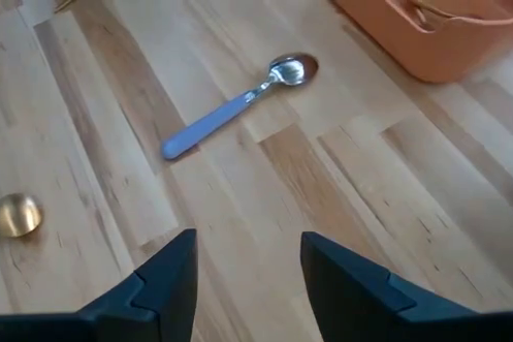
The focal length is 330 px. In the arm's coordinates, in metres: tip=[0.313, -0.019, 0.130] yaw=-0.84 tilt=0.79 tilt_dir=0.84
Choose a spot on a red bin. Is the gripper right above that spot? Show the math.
Red bin: at (448, 37)
Spot straight below the gripper: (263, 291)
Offset right in the image ≈ 0.138 m
Offset up in the image ≈ 0.163 m
Image right, in the arm's axes = (cos(yaw), sin(yaw)) = (cos(-0.84), sin(-0.84)) = (0.667, -0.745)
Image up, in the arm's axes = (-sin(yaw), cos(yaw)) = (0.745, 0.667)
Move = offset right × image right + offset up × image up = 0.138 × (0.667, -0.745) + 0.163 × (0.745, 0.667) = (0.213, 0.006) m
Goal = tip + move = (0.313, -0.019) + (0.213, 0.006) = (0.526, -0.013) m
Distance to move = √(0.213² + 0.006²) = 0.213 m
Lined up (within 0.02 m)? 0.213 ≥ 0.02, so no
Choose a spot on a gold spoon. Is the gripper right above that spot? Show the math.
Gold spoon: at (11, 218)
Spot straight below the gripper: (263, 291)
Offset right in the image ≈ -0.200 m
Offset up in the image ≈ 0.057 m
Image right, in the arm's axes = (cos(yaw), sin(yaw)) = (cos(-0.84), sin(-0.84)) = (0.667, -0.745)
Image up, in the arm's axes = (-sin(yaw), cos(yaw)) = (0.745, 0.667)
Move = offset right × image right + offset up × image up = -0.200 × (0.667, -0.745) + 0.057 × (0.745, 0.667) = (-0.091, 0.187) m
Goal = tip + move = (0.313, -0.019) + (-0.091, 0.187) = (0.222, 0.168) m
Distance to move = √((-0.091)² + 0.187²) = 0.208 m
Lined up (within 0.02 m)? 0.208 ≥ 0.02, so no
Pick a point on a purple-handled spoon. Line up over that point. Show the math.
Purple-handled spoon: at (230, 109)
Spot straight below the gripper: (263, 291)
Offset right in the image ≈ -0.022 m
Offset up in the image ≈ 0.150 m
Image right, in the arm's axes = (cos(yaw), sin(yaw)) = (cos(-0.84), sin(-0.84)) = (0.667, -0.745)
Image up, in the arm's axes = (-sin(yaw), cos(yaw)) = (0.745, 0.667)
Move = offset right × image right + offset up × image up = -0.022 × (0.667, -0.745) + 0.150 × (0.745, 0.667) = (0.097, 0.116) m
Goal = tip + move = (0.313, -0.019) + (0.097, 0.116) = (0.410, 0.097) m
Distance to move = √(0.097² + 0.116²) = 0.151 m
Already lined up (within 0.02 m)? 0.151 ≥ 0.02, so no
